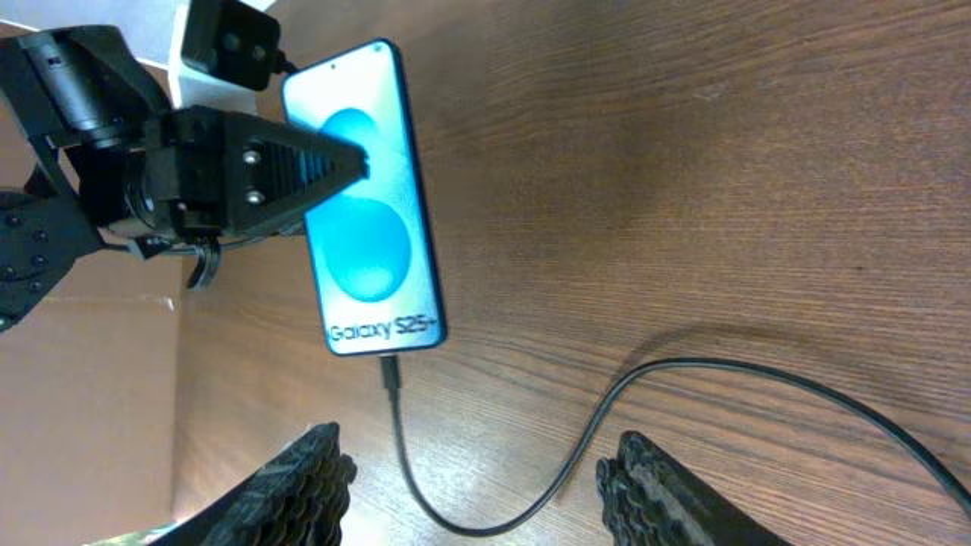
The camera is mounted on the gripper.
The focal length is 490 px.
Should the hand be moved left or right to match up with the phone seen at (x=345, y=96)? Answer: left
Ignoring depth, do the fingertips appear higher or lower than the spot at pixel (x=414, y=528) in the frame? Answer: higher
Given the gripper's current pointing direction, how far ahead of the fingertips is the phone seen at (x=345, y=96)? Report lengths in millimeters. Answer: about 196 mm
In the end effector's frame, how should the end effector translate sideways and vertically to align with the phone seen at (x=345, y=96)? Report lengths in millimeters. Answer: left 71 mm, up 48 mm
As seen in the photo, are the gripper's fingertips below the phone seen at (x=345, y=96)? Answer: yes
